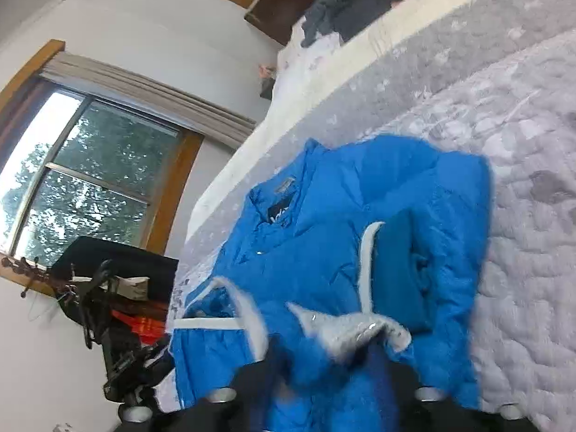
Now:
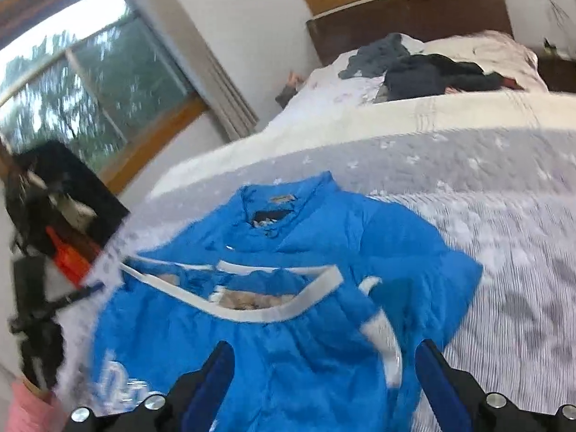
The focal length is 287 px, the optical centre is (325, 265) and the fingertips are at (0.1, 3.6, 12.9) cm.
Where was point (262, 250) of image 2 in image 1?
[282, 242]
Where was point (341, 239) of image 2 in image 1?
[342, 197]
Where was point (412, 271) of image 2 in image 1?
[414, 198]
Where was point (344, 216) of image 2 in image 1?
[338, 173]
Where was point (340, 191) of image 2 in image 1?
[328, 151]
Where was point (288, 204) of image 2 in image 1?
[291, 187]
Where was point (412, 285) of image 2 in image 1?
[414, 214]
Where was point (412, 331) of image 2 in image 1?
[431, 267]
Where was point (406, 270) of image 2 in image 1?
[409, 199]
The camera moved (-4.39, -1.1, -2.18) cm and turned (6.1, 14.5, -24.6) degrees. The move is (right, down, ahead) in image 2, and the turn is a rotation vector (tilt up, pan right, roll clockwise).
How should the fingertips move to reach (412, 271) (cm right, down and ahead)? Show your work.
In image 1: (414, 198)
Lens distortion: small
Without the rotation = (414, 198) rotated by (-6.1, -14.5, 24.6) degrees = (352, 257)
Disparity in x = 352 - 412 = -60 px
Pixels from centre = 352 - 325 = 27 px
Depth = (focal length * move right - pixels from centre * move ahead) / disparity = (287 * (-4.39) - 27 * (-2.18)) / (-60) = (-1259.93 - (-58.86)) / (-60) = -1201.07 / (-60) = 20.0 cm
Right of the camera = (x - centre x) * depth / focal length = (412 - 325) * 20.0 / 287 = 6.1 cm
Down from the camera = (y - centre y) * depth / focal length = (271 - 265) * 20.0 / 287 = 0.4 cm
From the fingertips = (right, down, depth) - fingertips = (6.1, 0.4, 20.0) - (0.1, 3.6, 12.9) = (6.0, -3.2, 7.1) cm
Is that point where the fingertips would close? no
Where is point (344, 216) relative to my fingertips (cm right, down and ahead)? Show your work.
In image 1: (338, 173)
Lens distortion: small
Without the rotation = (338, 173) rotated by (-6.1, -14.5, 24.6) degrees = (298, 203)
Disparity in x = 298 - 344 = -46 px
Pixels from centre = 298 - 325 = -27 px
Depth = (focal length * move right - pixels from centre * move ahead) / disparity = (287 * (-4.39) - (-27) * (-2.18)) / (-46) = (-1259.93 - 58.86) / (-46) = -1318.79 / (-46) = 28.7 cm
Right of the camera = (x - centre x) * depth / focal length = (344 - 325) * 28.7 / 287 = 1.9 cm
Down from the camera = (y - centre y) * depth / focal length = (216 - 265) * 28.7 / 287 = -4.9 cm
From the fingertips = (right, down, depth) - fingertips = (1.9, -4.9, 28.7) - (0.1, 3.6, 12.9) = (1.8, -8.5, 15.8) cm
Is that point where the fingertips would close? no
